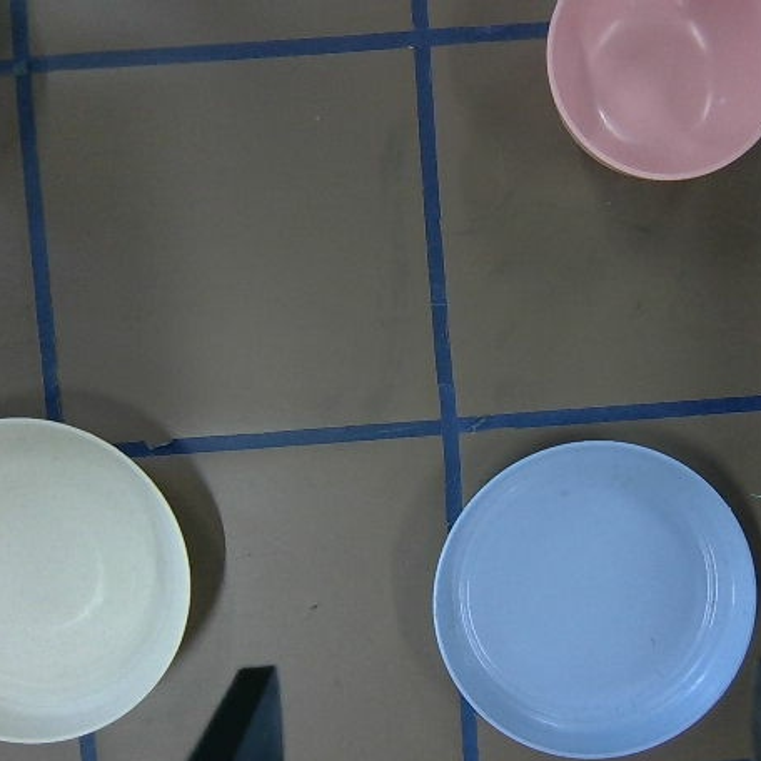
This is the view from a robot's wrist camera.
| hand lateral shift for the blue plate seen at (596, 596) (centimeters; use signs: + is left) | -7.9 |
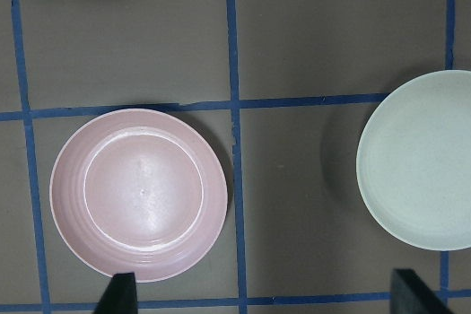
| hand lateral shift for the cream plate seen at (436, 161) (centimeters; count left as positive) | -22.3 |
